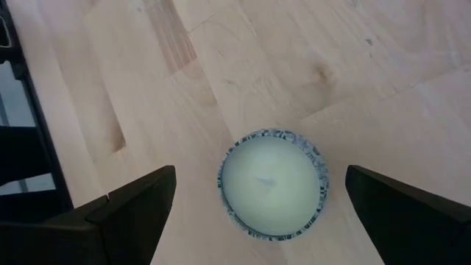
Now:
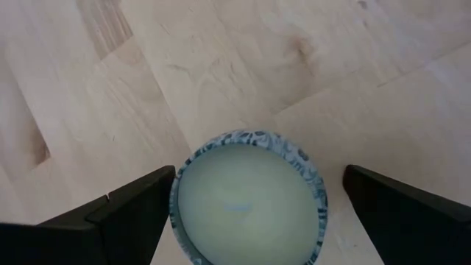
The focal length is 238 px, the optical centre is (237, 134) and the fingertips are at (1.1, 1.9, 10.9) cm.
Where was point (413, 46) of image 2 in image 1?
[405, 72]
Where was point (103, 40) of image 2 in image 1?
[173, 60]
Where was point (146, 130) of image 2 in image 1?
[201, 127]
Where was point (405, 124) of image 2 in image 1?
[399, 130]
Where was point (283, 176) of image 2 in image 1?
[300, 163]
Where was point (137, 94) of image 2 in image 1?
[197, 100]
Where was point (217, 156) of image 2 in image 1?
[256, 144]
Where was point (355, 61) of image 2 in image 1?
[362, 82]
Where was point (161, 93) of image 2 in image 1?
[215, 100]
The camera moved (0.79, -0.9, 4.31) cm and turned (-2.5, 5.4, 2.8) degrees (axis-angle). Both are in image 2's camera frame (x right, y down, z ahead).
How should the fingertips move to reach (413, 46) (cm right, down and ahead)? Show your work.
Match in image 1: (405, 72)
Lens distortion: small
With the camera's turn undone = (405, 72) rotated by (2.5, -5.4, -2.8) degrees = (372, 57)
Parallax in x = 372 - 413 = -41 px
Pixels from centre = 372 - 237 = 135 px
Depth = (focal length × move right - pixels from centre × move ahead) / parallax = (238 × 0.79 - 135 × 4.31) / (-41) = (188.02 - 581.85) / (-41) = -393.83 / (-41) = 9.6 cm
Right of the camera = (x - centre x) × depth / focal length = (413 - 237) × 9.6 / 238 = 7.1 cm
Down from the camera = (y - centre y) × depth / focal length = (46 - 134) × 9.6 / 238 = -3.5 cm
Offset = (right, down, depth) - fingertips = (7.1, -3.5, 9.6) - (1.1, 1.9, 10.9) = (6.0, -5.4, -1.3) cm
Is that point where the fingertips would close? no
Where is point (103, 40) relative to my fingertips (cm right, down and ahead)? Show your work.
Match in image 1: (173, 60)
Lens distortion: small
With the camera's turn undone = (173, 60) rotated by (2.5, -5.4, -2.8) degrees = (143, 50)
Parallax in x = 143 - 103 = 40 px
Pixels from centre = 143 - 237 = -94 px
Depth = (focal length × move right - pixels from centre × move ahead) / parallax = (238 × 0.79 - (-94) × 4.31) / 40 = (188.02 - (-405.14)) / 40 = 593.16 / 40 = 14.8 cm
Right of the camera = (x - centre x) × depth / focal length = (103 - 237) × 14.8 / 238 = -8.3 cm
Down from the camera = (y - centre y) × depth / focal length = (40 - 134) × 14.8 / 238 = -5.8 cm
Offset = (right, down, depth) - fingertips = (-8.3, -5.8, 14.8) - (1.1, 1.9, 10.9) = (-9.4, -7.7, 3.9) cm
Is that point where the fingertips would close? no
